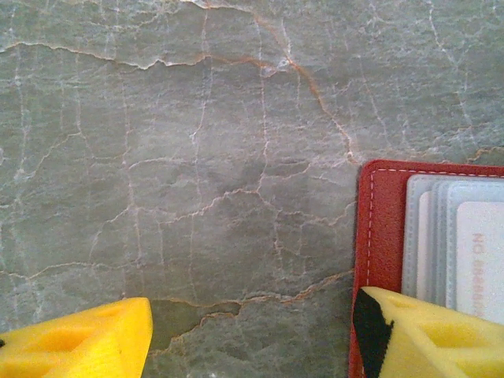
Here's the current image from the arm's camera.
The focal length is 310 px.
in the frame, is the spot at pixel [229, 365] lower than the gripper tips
yes
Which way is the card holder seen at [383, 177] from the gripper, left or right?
right
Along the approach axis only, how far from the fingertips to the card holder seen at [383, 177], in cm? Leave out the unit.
2.1
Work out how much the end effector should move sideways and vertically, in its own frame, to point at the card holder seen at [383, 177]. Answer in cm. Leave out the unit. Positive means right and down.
[4.2, -3.3]
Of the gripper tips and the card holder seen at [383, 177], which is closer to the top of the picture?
the card holder seen at [383, 177]
